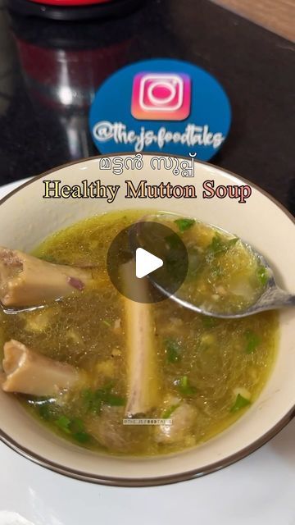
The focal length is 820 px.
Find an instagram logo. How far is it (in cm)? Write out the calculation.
Pixel: (161, 97)
Edge pixels: (132, 98), (190, 95)
Size in the image = √((190 - 132)² + (98 - 95)²) = 58 px
True size ≈ 3.3 cm
Depth = focal length × true size / size in the image = 820 × 3.3 / 58 = 46.7 cm
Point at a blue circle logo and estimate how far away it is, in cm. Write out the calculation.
Pixel: (160, 110)
Edge pixels: (91, 110), (230, 111)
Size in the image = √((230 - 91)² + (111 - 110)²) = 139 px
True size ≈ 7.9 cm
Depth = focal length × true size / size in the image = 820 × 7.9 / 139 = 46.6 cm
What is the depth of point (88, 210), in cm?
40.7
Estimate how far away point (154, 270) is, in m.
0.389
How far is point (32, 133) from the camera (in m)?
0.492
